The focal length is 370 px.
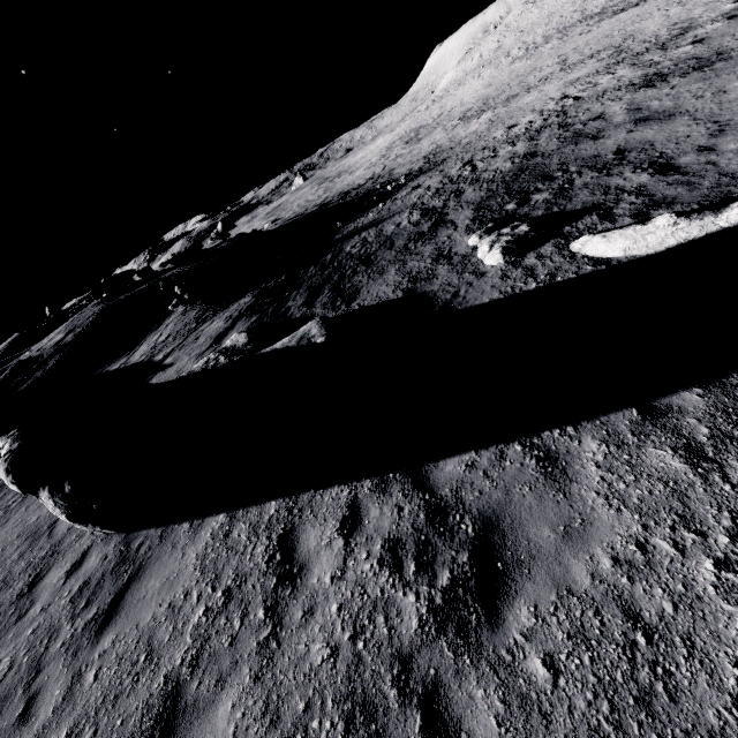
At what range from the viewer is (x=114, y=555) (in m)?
6.80

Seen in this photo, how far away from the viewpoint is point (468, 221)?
41.5 feet

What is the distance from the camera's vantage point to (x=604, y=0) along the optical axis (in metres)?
39.2

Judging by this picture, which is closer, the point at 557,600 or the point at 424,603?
the point at 557,600

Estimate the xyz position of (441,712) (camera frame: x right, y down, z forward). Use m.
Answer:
(0.64, 3.03, 3.26)

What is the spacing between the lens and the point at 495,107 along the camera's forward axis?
32406mm

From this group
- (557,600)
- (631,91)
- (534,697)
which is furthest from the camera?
(631,91)

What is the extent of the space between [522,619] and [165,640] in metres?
4.66

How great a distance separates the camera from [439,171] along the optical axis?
71.6ft

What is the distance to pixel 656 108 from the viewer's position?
13.0 meters

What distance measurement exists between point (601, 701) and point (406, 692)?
164 centimetres

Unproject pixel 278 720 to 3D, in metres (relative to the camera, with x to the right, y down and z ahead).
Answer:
(-0.92, 3.56, 3.74)

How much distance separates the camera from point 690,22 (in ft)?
64.8

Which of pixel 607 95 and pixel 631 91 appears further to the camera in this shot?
pixel 607 95

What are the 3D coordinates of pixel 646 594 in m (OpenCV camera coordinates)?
(2.46, 2.00, 3.27)

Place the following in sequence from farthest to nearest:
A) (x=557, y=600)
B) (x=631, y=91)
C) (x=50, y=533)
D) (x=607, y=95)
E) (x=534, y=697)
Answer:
(x=607, y=95), (x=631, y=91), (x=50, y=533), (x=557, y=600), (x=534, y=697)

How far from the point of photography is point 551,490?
4.32 meters

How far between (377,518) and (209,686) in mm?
2680

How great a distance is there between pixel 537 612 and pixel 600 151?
14.4m

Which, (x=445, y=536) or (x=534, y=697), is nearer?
(x=534, y=697)

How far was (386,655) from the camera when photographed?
3768 mm

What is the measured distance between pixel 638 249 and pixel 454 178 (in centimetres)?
1383

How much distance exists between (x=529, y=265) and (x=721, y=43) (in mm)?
16465
